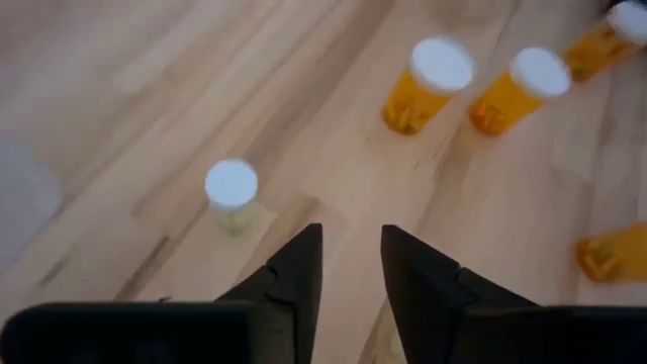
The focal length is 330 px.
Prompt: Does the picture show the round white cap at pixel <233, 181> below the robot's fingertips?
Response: No.

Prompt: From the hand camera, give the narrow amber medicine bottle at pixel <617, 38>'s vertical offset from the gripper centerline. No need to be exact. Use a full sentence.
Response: In the gripper's frame, the narrow amber medicine bottle at pixel <617, 38>'s up/down displacement from the approach line is 3 inches up.

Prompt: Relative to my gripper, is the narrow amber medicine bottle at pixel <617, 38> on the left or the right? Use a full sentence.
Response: Relative to my fingers, the narrow amber medicine bottle at pixel <617, 38> is on my right.

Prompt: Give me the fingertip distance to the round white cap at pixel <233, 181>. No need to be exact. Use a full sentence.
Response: The gap from the gripper tips to the round white cap at pixel <233, 181> is around 3 inches.

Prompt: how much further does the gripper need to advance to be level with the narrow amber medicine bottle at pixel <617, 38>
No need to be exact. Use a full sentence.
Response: In the pointing direction, the distance still to close between the jaws and the narrow amber medicine bottle at pixel <617, 38> is 9 inches.

